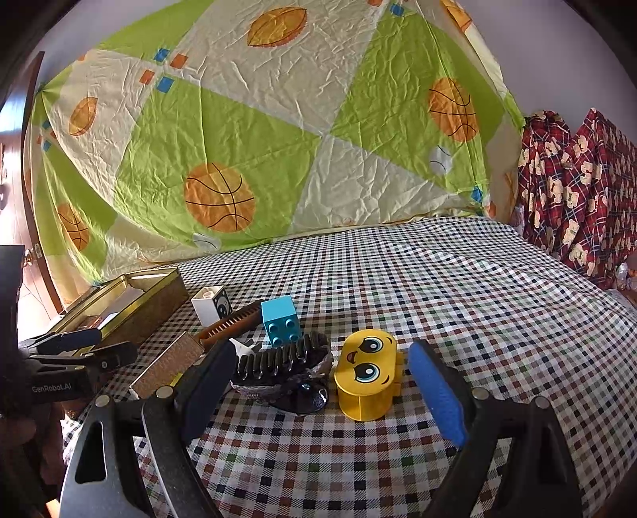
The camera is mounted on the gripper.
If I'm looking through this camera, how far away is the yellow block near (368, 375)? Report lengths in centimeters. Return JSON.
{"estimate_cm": 13.9}
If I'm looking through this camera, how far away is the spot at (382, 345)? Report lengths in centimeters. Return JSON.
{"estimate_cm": 16.1}
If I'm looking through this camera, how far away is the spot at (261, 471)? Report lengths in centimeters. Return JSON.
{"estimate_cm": 10.9}
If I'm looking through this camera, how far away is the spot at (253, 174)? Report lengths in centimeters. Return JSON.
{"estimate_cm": 44.7}
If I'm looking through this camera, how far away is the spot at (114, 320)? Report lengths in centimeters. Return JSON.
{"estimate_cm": 20.9}
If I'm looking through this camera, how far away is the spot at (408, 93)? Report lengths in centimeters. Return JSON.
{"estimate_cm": 38.9}
